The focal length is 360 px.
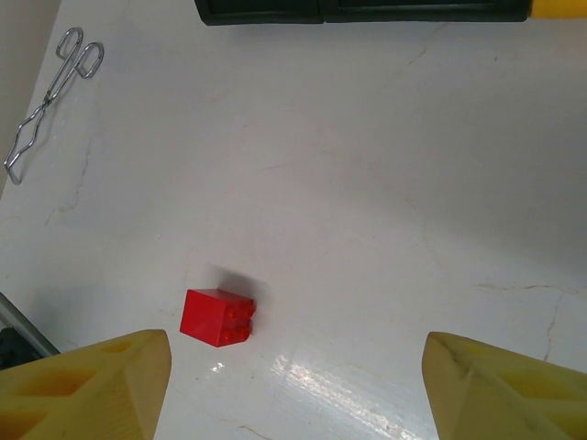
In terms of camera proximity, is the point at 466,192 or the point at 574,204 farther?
the point at 466,192

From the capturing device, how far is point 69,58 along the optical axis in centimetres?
47.4

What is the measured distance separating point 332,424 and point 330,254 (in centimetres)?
10.7

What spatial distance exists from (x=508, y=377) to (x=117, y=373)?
0.08m

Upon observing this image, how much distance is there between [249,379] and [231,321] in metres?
0.05

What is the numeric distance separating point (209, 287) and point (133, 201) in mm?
138

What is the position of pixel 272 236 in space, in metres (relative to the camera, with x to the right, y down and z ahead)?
(-0.014, 0.012, 0.269)

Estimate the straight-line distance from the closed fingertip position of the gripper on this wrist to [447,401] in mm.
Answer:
37

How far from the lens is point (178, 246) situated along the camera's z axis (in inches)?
12.58

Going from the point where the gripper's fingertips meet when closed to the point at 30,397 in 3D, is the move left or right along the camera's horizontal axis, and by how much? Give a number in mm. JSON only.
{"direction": "left", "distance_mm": 45}

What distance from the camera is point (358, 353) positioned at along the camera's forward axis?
0.22 metres

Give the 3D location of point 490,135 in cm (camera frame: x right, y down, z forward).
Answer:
(11.3, -4.8, 20.3)

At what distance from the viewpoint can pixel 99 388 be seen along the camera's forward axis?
0.208 ft

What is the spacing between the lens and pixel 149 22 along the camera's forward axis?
39.9 cm

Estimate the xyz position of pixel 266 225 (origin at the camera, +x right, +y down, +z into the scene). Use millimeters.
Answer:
(-19, 4, 274)

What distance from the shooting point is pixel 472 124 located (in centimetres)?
20.9

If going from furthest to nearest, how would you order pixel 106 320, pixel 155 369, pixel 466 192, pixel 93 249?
1. pixel 93 249
2. pixel 106 320
3. pixel 466 192
4. pixel 155 369

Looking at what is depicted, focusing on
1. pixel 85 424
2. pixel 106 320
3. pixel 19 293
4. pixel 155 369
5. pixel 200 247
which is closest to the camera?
pixel 85 424

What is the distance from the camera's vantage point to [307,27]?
0.28 m

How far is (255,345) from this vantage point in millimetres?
263

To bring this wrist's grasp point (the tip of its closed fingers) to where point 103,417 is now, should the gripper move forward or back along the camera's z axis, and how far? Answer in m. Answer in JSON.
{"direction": "back", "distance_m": 0.030}

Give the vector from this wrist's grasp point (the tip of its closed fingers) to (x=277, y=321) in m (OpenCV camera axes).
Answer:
(-0.012, 0.038, 0.162)

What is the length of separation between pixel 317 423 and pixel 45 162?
469 millimetres

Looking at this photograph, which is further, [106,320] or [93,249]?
[93,249]

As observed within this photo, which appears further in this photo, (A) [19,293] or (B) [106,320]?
(A) [19,293]

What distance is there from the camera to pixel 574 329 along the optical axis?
0.17m

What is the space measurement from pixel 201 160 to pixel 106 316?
186 mm
